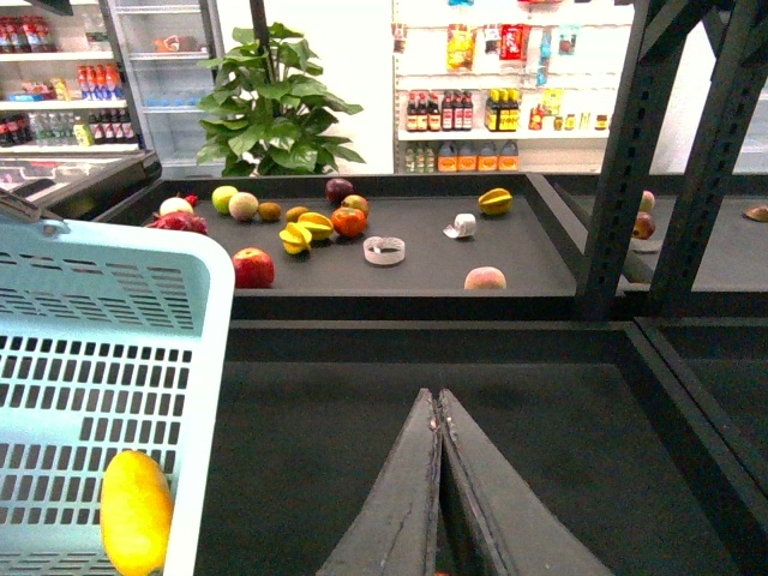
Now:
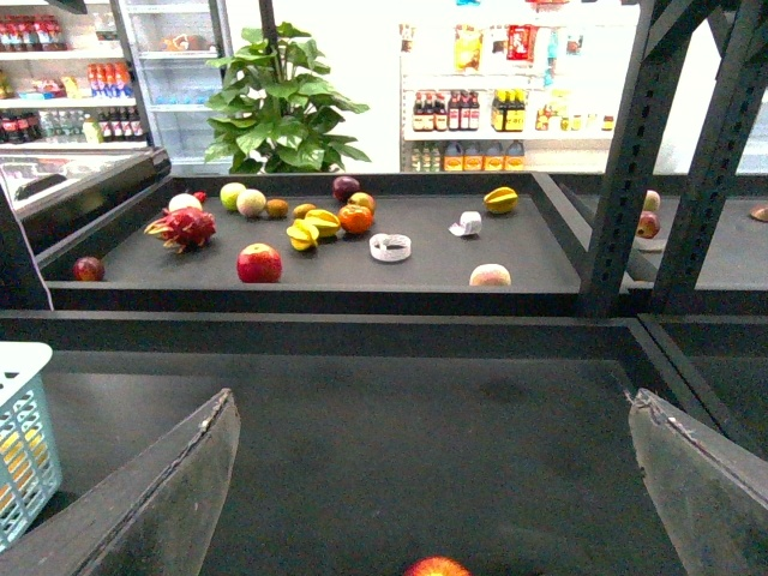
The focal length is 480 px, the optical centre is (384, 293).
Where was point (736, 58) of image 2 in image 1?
[731, 59]
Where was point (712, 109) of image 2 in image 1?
[707, 110]
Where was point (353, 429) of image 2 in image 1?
[347, 437]
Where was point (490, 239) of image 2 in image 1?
[484, 241]
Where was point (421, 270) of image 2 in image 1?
[416, 274]
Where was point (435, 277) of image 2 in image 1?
[429, 281]
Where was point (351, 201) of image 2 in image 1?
[344, 203]
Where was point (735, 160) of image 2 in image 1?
[731, 160]
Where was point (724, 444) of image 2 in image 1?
on the gripper
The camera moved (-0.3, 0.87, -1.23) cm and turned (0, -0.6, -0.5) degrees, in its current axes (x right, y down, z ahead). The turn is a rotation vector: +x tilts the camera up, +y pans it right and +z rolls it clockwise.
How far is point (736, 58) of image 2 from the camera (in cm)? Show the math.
In image 1: (731, 59)
Lens distortion: small
Corrected for the turn = (731, 59) rotated by (0, 0.6, 0.5) degrees = (741, 60)
Shift in x = 741 - 736 = 5 px, too small to triangulate
Depth by eye: about 60.1 cm
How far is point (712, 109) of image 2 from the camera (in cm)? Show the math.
In image 1: (707, 110)
Lens distortion: small
Corrected for the turn = (707, 110) rotated by (0, 0.6, 0.5) degrees = (716, 112)
Shift in x = 716 - 712 = 4 px, too small to triangulate
Depth by eye: about 65.0 cm
